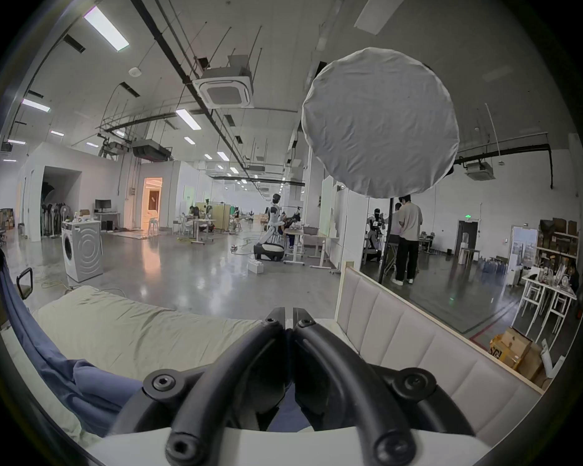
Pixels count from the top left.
<question>depth of the spot at (197, 275)
1) 8.7 ft
2) 12.6 ft
3) 6.0 ft</question>
<answer>1</answer>
<question>Range to the spot at (234, 321)?
1) 2.9 ft
2) 5.3 ft</question>
<answer>1</answer>
<question>For this image, determine the depth of the spot at (401, 252).
1) 10.4 ft
2) 4.7 ft
3) 15.5 ft
4) 7.0 ft</question>
<answer>1</answer>
<question>Which is further off, the spot at (166, 340) or the spot at (331, 329)?
1) the spot at (331, 329)
2) the spot at (166, 340)</question>
<answer>1</answer>
<question>I want to know how far the spot at (171, 170) is from the camera.
1) 29.9 ft
2) 47.0 ft
3) 73.7 ft
4) 19.1 ft</question>
<answer>4</answer>
<question>Please report the distance between the lens and the spot at (236, 316).
1) 7.8 ft
2) 5.5 ft
3) 10.9 ft
4) 4.0 ft</question>
<answer>2</answer>
